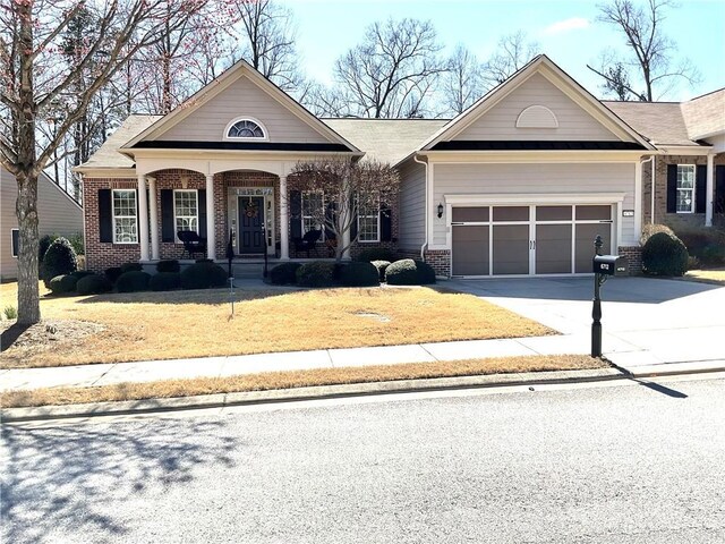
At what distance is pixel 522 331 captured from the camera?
30.9 ft

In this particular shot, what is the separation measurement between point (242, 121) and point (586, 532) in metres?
17.2

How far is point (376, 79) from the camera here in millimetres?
42562

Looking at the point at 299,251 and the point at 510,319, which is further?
the point at 299,251

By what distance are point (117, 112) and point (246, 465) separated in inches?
373

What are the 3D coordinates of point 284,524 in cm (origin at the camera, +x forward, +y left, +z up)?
(355, 50, -163)

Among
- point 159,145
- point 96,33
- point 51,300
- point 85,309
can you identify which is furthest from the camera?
point 159,145

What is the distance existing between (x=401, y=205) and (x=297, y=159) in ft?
15.8

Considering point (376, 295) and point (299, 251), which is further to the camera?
point (299, 251)

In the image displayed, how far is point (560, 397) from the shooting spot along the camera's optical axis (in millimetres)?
6172

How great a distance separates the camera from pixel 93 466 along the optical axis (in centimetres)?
450

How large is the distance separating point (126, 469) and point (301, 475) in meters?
1.43

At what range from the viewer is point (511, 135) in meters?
17.5

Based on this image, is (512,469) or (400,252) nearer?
(512,469)

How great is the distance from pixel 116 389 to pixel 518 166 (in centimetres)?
1431

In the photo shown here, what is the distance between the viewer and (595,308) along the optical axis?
7.57m

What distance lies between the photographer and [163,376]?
7215mm

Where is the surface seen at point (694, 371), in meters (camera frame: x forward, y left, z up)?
(7.09, -4.29, -1.28)

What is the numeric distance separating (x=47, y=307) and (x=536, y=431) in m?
11.7

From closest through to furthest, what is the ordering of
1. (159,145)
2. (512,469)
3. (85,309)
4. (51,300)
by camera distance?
1. (512,469)
2. (85,309)
3. (51,300)
4. (159,145)

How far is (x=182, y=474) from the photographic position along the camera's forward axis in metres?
4.34

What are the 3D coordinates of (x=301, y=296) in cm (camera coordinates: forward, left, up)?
(1342, 148, -59)

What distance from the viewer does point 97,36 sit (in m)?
9.80
